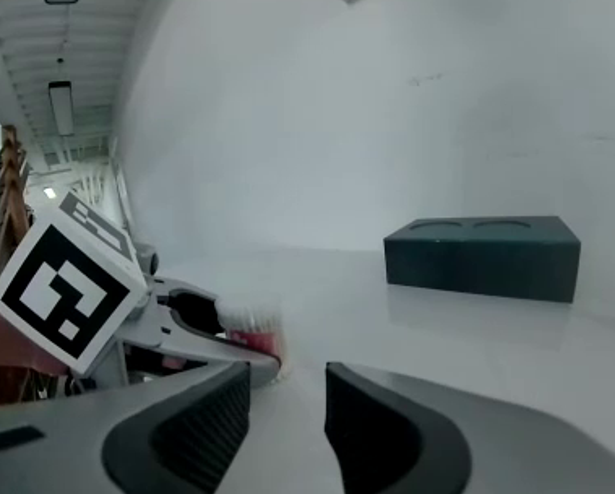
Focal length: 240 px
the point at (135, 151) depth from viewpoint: 72 inches
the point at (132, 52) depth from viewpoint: 57 inches
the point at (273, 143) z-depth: 26 inches
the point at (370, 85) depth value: 17 inches
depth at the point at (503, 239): 10 inches
